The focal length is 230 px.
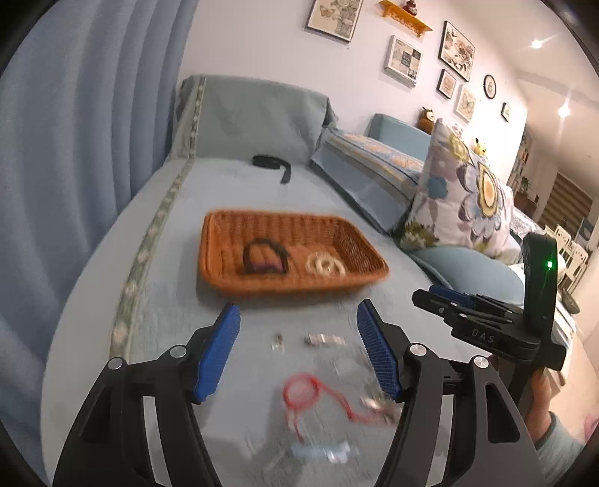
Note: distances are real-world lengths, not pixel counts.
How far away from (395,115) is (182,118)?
1.391 m

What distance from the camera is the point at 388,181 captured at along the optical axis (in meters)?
0.700

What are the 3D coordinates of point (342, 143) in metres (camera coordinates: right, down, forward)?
(0.205, -0.496, 1.008)

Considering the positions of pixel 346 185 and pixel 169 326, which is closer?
pixel 169 326

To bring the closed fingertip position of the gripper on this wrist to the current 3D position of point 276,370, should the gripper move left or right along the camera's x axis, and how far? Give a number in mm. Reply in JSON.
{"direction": "left", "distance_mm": 27}

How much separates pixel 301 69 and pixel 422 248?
1.192 metres

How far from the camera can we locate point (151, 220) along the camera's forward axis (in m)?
0.446

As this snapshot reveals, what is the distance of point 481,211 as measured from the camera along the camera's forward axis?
521 mm

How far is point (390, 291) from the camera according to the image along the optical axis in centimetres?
41.9

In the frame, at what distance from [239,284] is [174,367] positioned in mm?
201

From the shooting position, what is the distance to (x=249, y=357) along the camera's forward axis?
25.0 cm

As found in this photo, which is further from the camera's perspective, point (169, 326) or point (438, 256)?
point (438, 256)

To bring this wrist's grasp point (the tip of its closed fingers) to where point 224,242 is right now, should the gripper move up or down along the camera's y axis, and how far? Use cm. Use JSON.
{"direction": "up", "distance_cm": 4.5}

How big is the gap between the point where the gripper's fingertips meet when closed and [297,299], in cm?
22.2

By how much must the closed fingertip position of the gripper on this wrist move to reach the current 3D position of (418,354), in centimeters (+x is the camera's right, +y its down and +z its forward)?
(4.5, 0.5, -5.9)

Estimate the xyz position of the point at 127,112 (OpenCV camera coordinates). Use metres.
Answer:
(-0.515, -0.407, 0.456)

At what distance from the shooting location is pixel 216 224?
0.389 meters

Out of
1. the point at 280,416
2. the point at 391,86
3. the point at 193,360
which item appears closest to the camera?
the point at 193,360

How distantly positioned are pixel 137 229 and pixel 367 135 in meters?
1.500

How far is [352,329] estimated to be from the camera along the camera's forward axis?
0.320 m

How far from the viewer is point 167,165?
2.768 feet

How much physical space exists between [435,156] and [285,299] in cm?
51.0

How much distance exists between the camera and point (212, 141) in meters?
0.990

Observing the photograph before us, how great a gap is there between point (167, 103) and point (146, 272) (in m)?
0.973

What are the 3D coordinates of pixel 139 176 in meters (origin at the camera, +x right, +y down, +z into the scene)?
(-0.595, -0.266, 0.676)

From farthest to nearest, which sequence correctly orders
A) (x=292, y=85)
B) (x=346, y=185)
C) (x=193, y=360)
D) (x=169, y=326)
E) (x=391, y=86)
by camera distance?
(x=391, y=86), (x=292, y=85), (x=346, y=185), (x=169, y=326), (x=193, y=360)

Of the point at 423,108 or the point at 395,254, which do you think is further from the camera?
the point at 423,108
